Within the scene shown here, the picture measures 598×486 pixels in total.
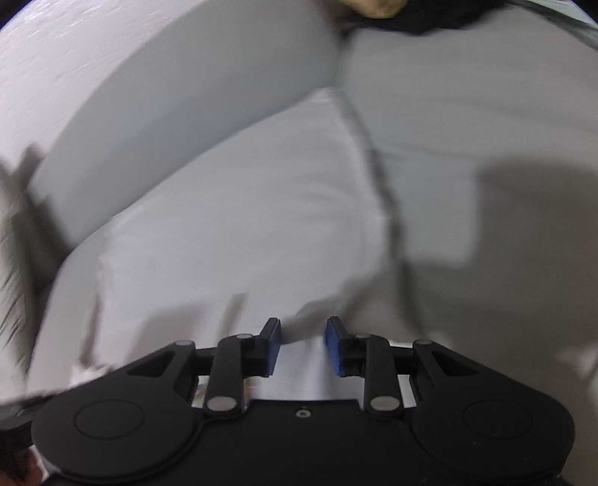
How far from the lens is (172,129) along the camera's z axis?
390 mm

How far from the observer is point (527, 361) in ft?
0.29

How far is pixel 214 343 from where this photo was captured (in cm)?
18.8

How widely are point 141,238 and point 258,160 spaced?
19.6 cm

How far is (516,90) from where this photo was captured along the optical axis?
11.4 centimetres

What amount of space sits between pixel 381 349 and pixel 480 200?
98mm

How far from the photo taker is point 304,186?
0.798ft

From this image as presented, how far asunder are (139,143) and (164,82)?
0.12 m

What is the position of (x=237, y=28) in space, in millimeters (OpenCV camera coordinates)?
(-103, -337, 293)

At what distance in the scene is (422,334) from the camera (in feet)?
0.45

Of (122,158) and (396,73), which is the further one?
(122,158)

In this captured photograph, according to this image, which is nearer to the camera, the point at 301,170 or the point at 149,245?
the point at 301,170

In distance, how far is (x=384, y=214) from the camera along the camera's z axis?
0.20 meters

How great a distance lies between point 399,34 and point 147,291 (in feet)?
1.31

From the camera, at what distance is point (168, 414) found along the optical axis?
4.8 cm

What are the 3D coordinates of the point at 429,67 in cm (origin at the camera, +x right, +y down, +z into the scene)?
(10.3, -16.2, 17.8)

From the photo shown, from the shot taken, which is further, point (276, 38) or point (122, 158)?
point (122, 158)

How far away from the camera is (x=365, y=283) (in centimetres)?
16.9

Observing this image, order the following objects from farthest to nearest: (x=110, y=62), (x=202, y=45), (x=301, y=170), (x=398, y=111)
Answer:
(x=110, y=62), (x=202, y=45), (x=301, y=170), (x=398, y=111)

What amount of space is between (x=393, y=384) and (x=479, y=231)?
0.10 m

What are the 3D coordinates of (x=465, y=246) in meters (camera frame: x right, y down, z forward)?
(0.082, -0.007, 0.128)

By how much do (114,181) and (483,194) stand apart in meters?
0.60

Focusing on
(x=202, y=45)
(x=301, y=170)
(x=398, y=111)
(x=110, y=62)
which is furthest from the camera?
(x=110, y=62)
